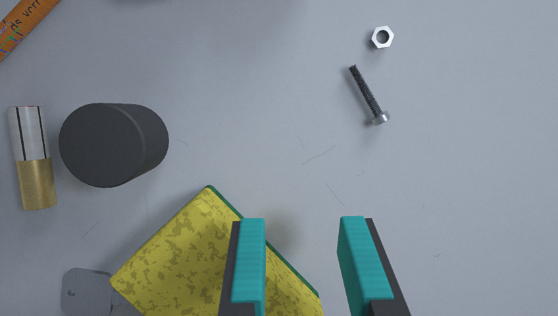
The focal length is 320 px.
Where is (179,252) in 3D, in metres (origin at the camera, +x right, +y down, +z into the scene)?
(-0.044, 0.042, 0.142)

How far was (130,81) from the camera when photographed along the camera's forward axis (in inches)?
6.37

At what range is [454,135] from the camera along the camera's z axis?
0.170 metres

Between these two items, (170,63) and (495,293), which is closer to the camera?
(170,63)

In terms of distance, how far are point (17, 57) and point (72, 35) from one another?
30 millimetres

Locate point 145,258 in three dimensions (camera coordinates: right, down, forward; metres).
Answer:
(-0.059, 0.044, 0.142)

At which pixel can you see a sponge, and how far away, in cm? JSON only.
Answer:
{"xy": [198, 266], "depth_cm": 14.3}

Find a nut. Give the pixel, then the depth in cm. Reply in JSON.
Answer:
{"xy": [387, 34], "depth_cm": 15.9}

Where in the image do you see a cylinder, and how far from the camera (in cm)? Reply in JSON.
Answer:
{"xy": [112, 143], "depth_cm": 13.3}

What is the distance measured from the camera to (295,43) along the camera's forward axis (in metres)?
0.161

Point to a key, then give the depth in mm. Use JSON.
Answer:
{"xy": [89, 293], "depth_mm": 175}

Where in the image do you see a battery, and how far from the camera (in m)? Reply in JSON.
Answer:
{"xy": [32, 157], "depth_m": 0.153}

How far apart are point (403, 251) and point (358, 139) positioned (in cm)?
6.8

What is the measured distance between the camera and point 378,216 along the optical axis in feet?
0.577

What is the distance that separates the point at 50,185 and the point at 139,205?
0.043 metres

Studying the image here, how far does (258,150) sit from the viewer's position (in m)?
0.169

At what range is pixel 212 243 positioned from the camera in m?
0.142

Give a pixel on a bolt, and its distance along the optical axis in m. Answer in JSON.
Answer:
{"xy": [369, 97], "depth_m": 0.159}

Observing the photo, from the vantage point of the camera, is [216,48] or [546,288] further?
[546,288]

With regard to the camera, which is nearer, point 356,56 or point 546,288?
point 356,56

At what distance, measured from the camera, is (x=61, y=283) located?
17.7 cm

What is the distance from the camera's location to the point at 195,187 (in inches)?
6.73

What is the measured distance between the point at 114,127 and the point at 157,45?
51 mm
